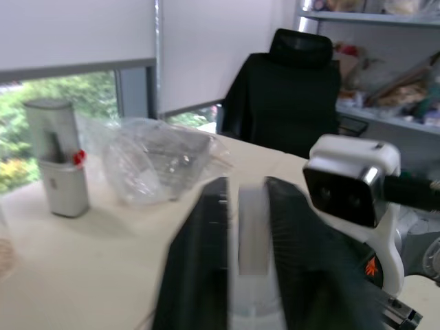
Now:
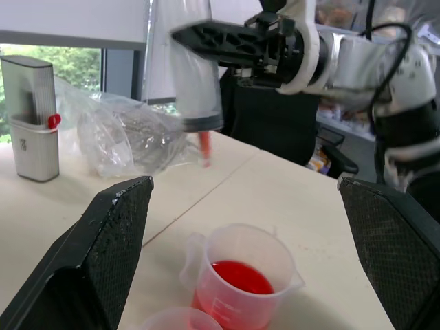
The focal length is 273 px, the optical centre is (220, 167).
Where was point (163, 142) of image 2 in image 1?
[187, 160]
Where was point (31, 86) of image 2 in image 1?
[55, 127]
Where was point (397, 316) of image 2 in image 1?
on the gripper
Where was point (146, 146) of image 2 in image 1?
[171, 169]
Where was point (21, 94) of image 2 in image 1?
[46, 135]
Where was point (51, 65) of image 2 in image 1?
[70, 104]
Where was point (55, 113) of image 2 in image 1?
[79, 148]
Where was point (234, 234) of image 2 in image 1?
hidden
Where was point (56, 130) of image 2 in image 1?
[82, 166]
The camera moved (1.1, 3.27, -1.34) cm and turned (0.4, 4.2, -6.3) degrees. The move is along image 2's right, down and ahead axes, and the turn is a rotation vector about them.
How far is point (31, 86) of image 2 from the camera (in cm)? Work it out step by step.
Match in image 1: (55, 127)
Lens distortion: small
Without the rotation = (55, 127) rotated by (-0.4, -4.2, 6.3) degrees = (32, 107)
Parallax in y = 107 - 86 = 21 px
Pixels from centre = 107 - 167 = -60 px
Depth = (focal length · move down - pixels from centre · move ahead) / parallax = (273 · 3.27 - (-60) · (-1.34)) / 21 = (892.71 - 80.4) / 21 = 812.31 / 21 = 38.7 cm
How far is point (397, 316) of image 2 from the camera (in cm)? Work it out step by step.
Match in image 1: it moves with the camera, so can't triangulate
Depth ≈ 6.8 cm
